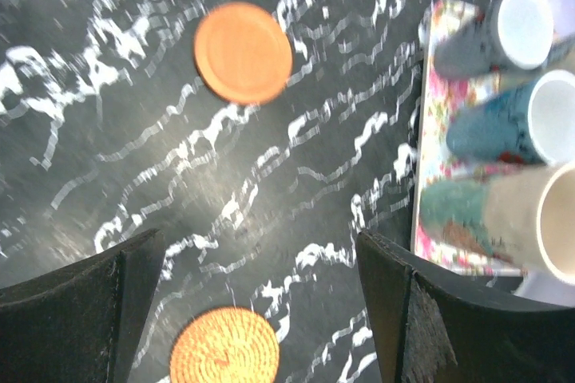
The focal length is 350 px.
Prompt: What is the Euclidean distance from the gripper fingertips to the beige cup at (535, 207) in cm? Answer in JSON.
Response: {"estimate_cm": 22.1}

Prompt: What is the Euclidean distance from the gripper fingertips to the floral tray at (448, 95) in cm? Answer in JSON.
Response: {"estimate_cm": 34.2}

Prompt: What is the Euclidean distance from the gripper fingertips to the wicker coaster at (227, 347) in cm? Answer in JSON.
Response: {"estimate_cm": 20.5}

